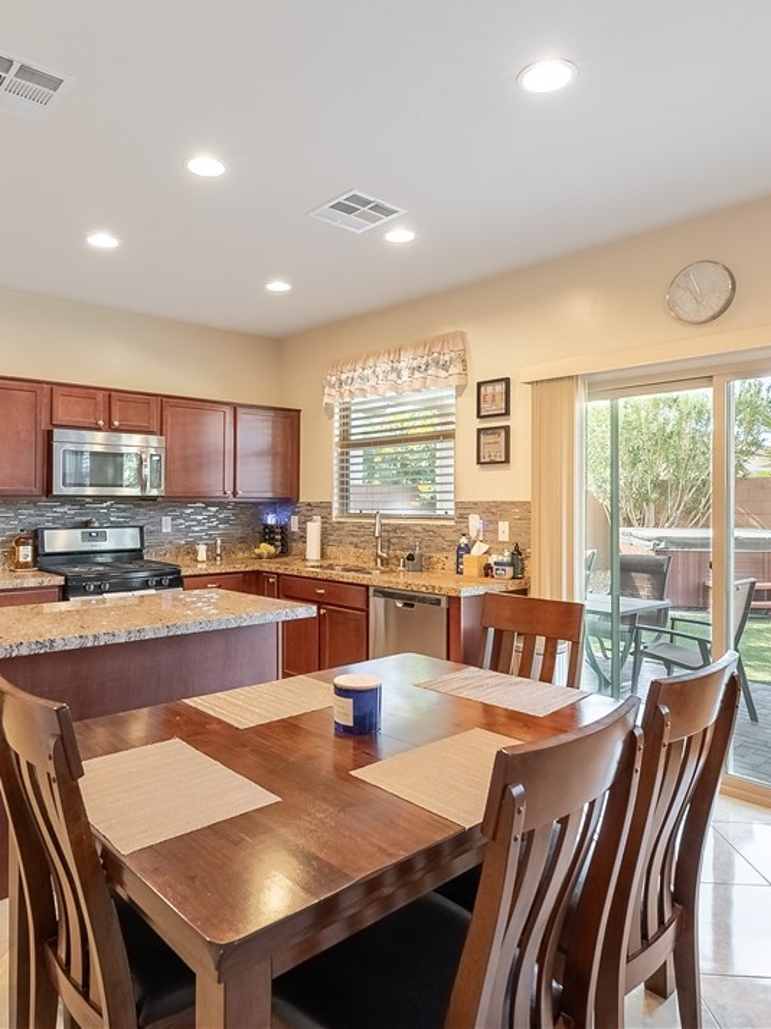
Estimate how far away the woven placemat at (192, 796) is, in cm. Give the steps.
Opposite edges: (95, 831), (248, 778)
Actual size: about 31.6 cm
Size in pixels = sqrt((248 - 95)^2 + (831 - 778)^2) = 162 px
Focal length: about 660 px
Depth = focal length * actual size / size in pixels = 660 * 31.6 / 162 = 128.7 cm
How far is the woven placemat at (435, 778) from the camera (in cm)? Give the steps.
Opposite edges: (359, 768), (479, 824)
Actual size: about 28.0 cm
Size in pixels = sqrt((479 - 359)^2 + (824 - 768)^2) = 132 px
Depth = focal length * actual size / size in pixels = 660 * 28.0 / 132 = 140.0 cm
